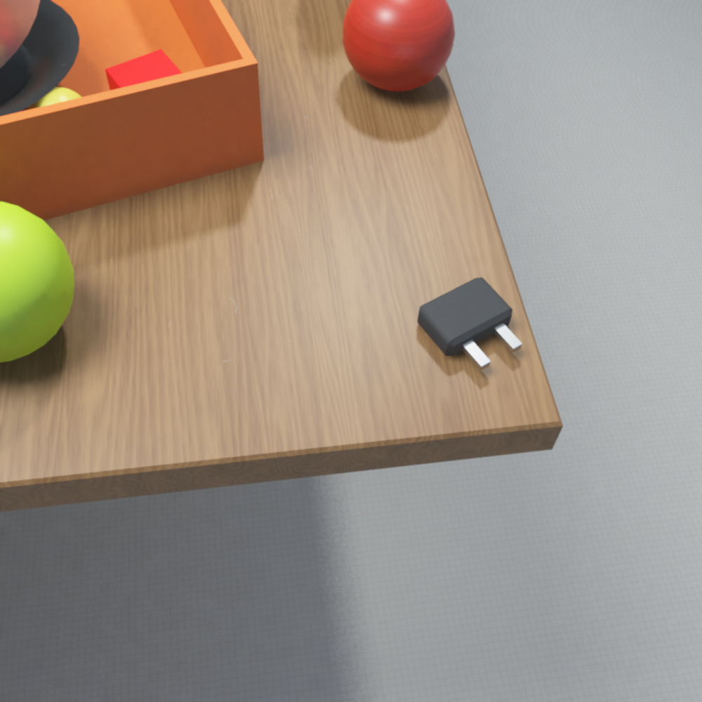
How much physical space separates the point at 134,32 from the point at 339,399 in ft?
1.13

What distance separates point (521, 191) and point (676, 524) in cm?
76.2

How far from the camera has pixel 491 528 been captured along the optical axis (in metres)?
1.36

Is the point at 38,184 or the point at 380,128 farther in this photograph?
the point at 380,128

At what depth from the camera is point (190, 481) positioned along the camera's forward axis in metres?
0.45

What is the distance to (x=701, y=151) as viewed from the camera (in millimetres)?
1890

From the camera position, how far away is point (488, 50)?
2.07 metres

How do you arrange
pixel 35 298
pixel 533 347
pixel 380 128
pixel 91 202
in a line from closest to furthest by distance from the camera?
pixel 35 298 → pixel 533 347 → pixel 91 202 → pixel 380 128

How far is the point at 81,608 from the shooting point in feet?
4.16

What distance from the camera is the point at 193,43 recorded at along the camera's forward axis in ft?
2.02

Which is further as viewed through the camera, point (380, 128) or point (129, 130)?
point (380, 128)

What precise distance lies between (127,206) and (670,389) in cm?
123.0

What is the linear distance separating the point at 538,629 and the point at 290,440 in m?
0.96

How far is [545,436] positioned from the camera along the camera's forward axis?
1.510 feet

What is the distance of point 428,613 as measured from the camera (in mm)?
1281

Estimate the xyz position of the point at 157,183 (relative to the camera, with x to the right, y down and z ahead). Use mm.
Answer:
(-121, -105, 535)

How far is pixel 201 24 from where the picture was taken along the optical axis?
574 millimetres

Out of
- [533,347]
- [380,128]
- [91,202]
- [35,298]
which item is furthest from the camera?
[380,128]

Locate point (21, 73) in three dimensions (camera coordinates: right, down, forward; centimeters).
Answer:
(-21.3, -18.0, 55.5)

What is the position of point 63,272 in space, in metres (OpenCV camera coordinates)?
(-0.146, -0.040, 0.436)

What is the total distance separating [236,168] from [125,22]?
175 millimetres

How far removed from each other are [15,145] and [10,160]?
0.034 ft
